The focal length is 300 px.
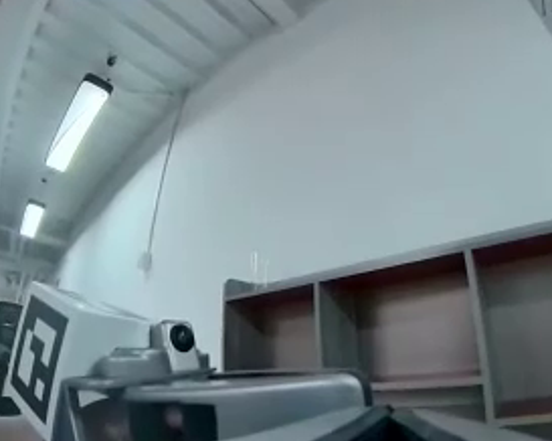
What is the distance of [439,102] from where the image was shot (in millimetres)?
727

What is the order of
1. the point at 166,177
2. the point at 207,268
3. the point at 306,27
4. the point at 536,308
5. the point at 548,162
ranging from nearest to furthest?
the point at 536,308, the point at 548,162, the point at 207,268, the point at 306,27, the point at 166,177

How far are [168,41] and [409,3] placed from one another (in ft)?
5.162

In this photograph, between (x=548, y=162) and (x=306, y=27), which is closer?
(x=548, y=162)

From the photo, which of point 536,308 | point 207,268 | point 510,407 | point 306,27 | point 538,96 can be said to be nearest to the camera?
point 510,407

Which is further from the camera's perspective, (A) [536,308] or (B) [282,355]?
(B) [282,355]

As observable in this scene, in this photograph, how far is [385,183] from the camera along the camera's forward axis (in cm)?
76.0

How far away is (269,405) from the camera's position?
4.49 inches

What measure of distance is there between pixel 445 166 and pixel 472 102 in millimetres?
204

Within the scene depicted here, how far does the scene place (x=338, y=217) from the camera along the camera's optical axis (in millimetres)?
834

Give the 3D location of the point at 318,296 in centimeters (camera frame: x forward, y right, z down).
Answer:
(61.0, 8.0, 15.2)

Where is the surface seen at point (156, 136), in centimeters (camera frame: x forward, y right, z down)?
(245.2, -91.8, -63.1)

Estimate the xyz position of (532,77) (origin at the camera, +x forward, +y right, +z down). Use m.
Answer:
(0.557, 0.593, -0.395)

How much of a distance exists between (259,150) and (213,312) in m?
0.628

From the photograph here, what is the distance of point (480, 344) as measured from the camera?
35.2 centimetres

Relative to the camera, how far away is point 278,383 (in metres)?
0.118

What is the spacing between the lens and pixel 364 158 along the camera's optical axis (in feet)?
2.757

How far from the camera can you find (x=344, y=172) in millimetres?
876

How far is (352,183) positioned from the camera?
2.756 ft

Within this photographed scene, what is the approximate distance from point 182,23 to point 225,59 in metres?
0.351

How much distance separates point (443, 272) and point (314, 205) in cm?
46.7

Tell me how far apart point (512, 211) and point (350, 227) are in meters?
0.409

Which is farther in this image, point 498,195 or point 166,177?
point 166,177
